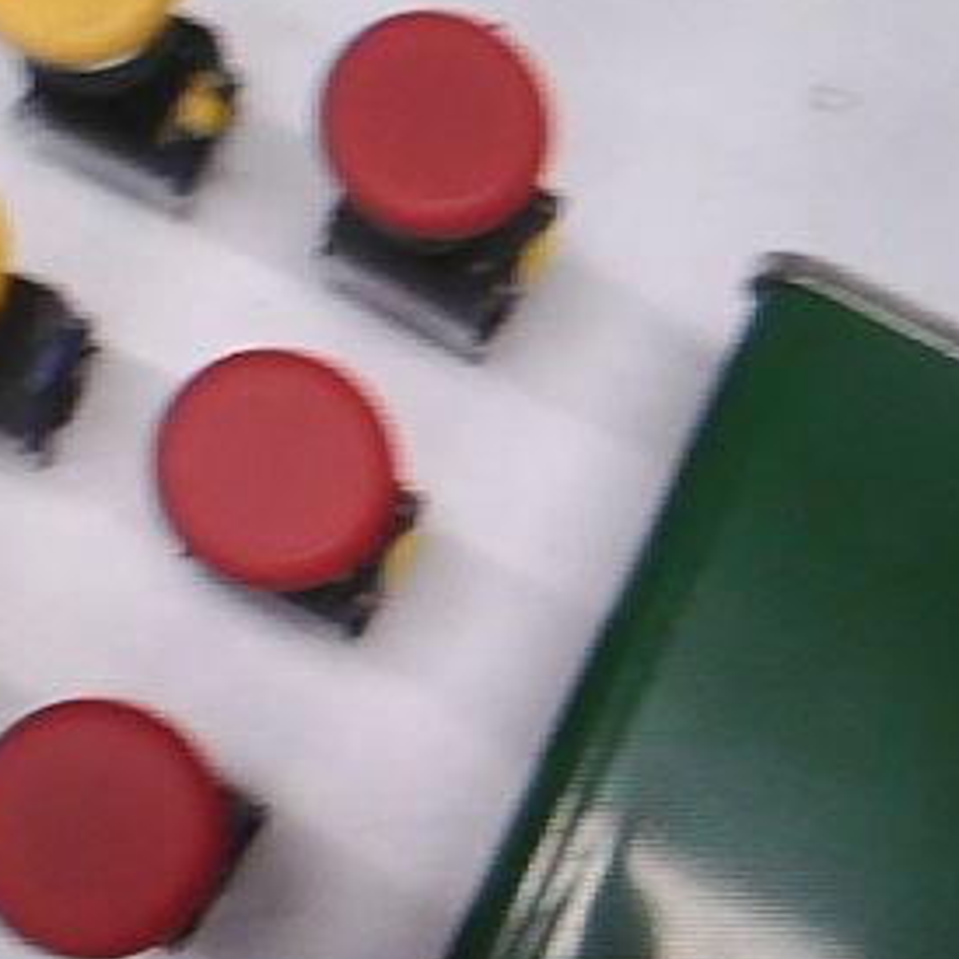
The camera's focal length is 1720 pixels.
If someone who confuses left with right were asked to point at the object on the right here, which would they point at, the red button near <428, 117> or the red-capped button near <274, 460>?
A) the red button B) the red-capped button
B

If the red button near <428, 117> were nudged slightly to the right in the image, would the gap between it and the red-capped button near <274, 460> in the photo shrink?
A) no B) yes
A

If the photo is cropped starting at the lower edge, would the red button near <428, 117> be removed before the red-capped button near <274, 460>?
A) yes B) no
B

